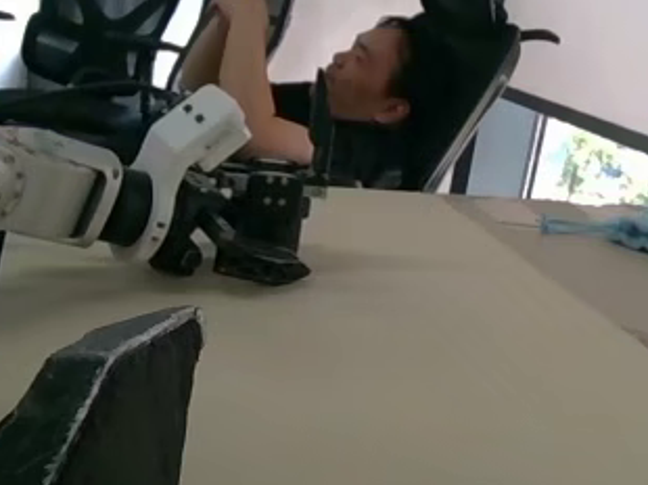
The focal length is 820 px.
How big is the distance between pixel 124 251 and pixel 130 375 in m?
0.467

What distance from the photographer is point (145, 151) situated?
52.8 centimetres

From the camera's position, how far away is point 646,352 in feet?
1.673

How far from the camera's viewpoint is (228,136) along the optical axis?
1.766 ft

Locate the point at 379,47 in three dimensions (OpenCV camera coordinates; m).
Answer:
(0.095, -0.325, 1.378)

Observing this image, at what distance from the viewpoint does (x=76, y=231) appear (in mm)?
497

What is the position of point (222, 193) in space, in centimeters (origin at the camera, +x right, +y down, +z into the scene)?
(-6.5, -3.2, 55.7)

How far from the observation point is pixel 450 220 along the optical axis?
2.490 ft

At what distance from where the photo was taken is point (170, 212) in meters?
0.524

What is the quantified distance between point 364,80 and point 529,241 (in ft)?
2.320

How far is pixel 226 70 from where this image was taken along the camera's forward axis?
3.999 ft

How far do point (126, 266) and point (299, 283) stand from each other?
110 millimetres

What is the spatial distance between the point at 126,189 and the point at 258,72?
72.8 centimetres

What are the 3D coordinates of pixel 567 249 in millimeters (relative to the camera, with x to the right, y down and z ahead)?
(218, 7, 720)

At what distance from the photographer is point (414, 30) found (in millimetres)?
1426

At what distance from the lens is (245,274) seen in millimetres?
542

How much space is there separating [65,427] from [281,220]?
19.91 inches
